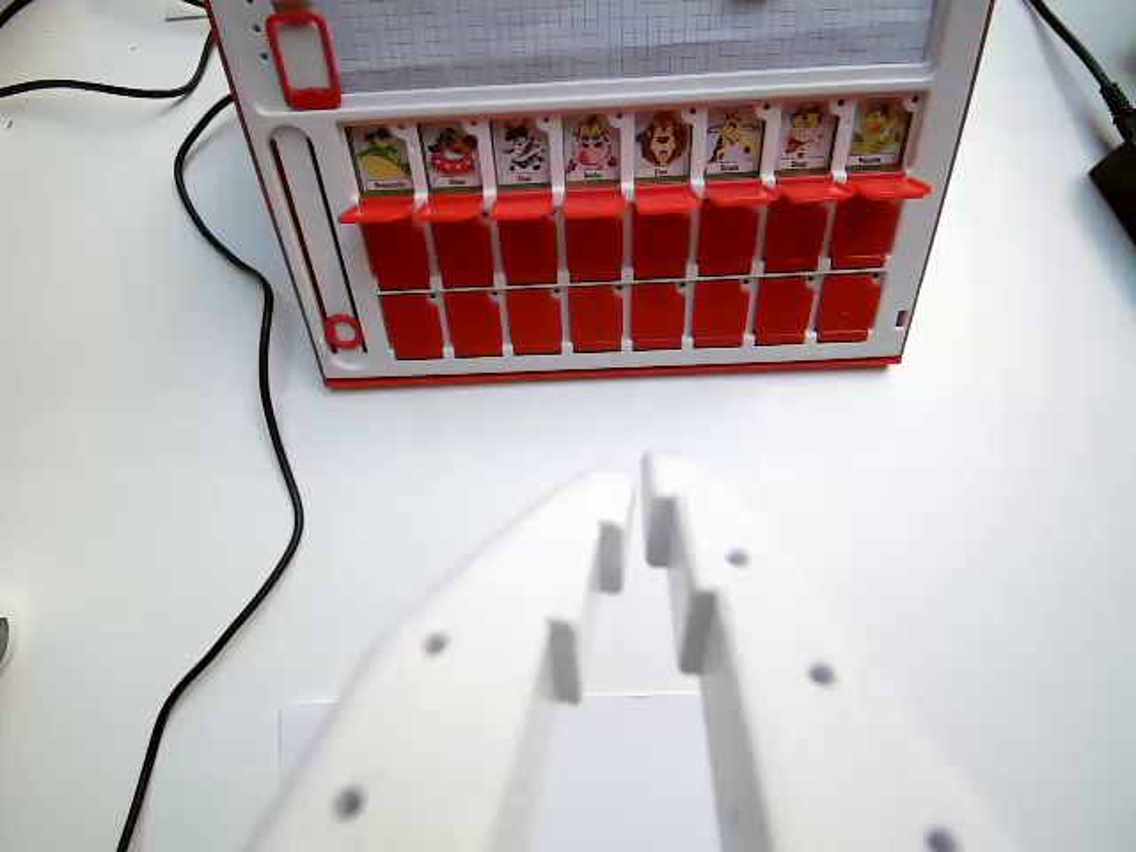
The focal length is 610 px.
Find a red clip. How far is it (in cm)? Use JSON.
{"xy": [306, 57], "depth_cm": 24.4}
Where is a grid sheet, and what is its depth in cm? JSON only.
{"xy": [622, 36], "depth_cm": 24.6}
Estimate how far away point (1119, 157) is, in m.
0.353
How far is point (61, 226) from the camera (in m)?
0.375
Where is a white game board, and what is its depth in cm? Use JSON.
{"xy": [622, 361], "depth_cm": 32.5}
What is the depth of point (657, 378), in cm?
33.3
